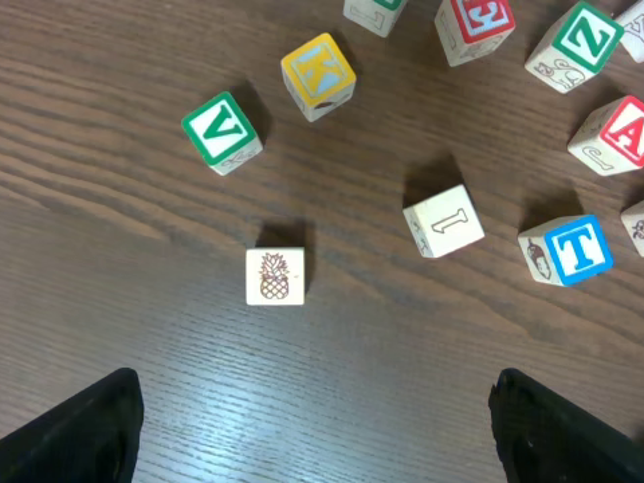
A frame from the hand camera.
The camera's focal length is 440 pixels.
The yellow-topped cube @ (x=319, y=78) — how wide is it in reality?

3.4cm

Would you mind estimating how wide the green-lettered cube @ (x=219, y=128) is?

3.0cm

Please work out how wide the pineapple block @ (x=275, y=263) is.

2.9cm

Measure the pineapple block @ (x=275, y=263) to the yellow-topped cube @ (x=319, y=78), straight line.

10.0cm

